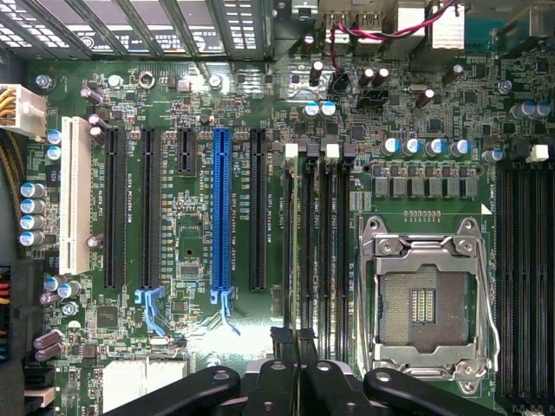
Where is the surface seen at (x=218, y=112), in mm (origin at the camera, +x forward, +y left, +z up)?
(198, 34, 58)

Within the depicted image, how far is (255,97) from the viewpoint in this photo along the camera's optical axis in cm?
19.8

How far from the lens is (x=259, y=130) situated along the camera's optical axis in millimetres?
195

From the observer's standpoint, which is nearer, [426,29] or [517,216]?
[426,29]

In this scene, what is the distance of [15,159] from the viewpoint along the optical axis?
7.47 inches

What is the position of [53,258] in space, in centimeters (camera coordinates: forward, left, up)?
(19.3, 12.7, -2.7)

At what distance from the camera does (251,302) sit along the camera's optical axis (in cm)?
19.6

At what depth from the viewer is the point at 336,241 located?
0.196 m

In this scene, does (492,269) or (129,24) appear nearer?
(129,24)

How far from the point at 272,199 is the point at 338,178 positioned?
0.040m

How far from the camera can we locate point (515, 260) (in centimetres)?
19.7

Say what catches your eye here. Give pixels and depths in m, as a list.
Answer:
- bare processor socket (422, 303): 0.194 m
- closed end latch (292, 152): 0.179 m

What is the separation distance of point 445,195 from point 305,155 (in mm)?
84

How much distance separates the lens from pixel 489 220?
19.8 cm

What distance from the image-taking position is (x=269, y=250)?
0.196m

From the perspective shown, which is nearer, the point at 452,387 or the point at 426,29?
the point at 426,29

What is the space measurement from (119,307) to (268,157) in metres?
0.122

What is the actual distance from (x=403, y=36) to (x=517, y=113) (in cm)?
8.8
